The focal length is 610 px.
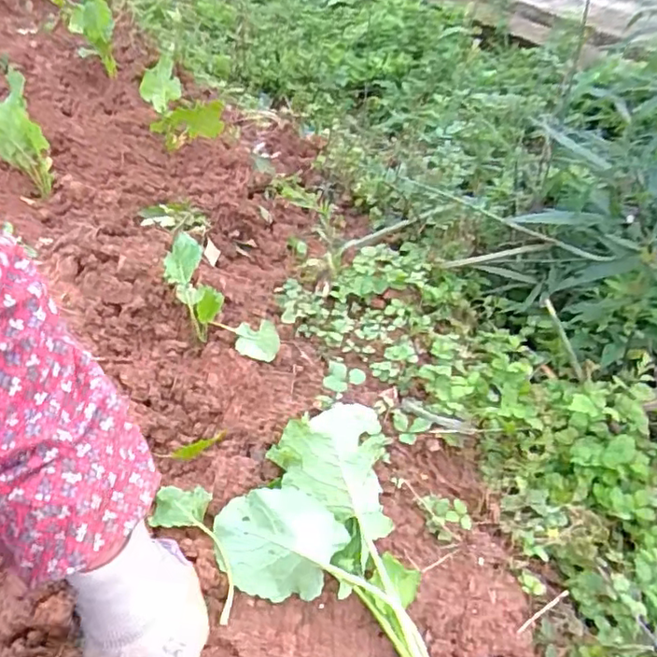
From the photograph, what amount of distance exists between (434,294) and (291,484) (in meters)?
0.559

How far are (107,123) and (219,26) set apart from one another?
152.8cm

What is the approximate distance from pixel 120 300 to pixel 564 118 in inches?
36.78

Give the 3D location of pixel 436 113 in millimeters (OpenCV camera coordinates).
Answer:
(382, -767, 2259)

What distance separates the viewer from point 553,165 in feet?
3.710

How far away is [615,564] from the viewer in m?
0.613

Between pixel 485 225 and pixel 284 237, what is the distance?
0.369m

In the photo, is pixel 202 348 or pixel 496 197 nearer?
pixel 202 348

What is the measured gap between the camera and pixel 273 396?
2.252 feet

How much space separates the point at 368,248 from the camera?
1.078 meters

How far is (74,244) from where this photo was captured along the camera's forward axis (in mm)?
819

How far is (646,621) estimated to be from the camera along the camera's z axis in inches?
22.19

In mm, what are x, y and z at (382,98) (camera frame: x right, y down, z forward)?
(214, -929, 2546)

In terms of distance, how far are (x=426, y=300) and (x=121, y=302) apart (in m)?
0.485

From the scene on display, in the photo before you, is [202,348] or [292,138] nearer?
[202,348]

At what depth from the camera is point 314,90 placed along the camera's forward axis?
2559 mm

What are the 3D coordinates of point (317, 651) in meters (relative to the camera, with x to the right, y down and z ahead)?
(-0.009, 0.263, 0.486)

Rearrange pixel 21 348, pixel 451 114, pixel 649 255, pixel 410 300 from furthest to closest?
pixel 451 114
pixel 410 300
pixel 649 255
pixel 21 348

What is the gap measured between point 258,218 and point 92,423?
77.2cm

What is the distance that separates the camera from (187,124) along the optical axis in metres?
1.218

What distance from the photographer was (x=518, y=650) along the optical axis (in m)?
0.534

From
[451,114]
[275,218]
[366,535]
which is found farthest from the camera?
[451,114]

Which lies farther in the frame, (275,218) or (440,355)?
(275,218)
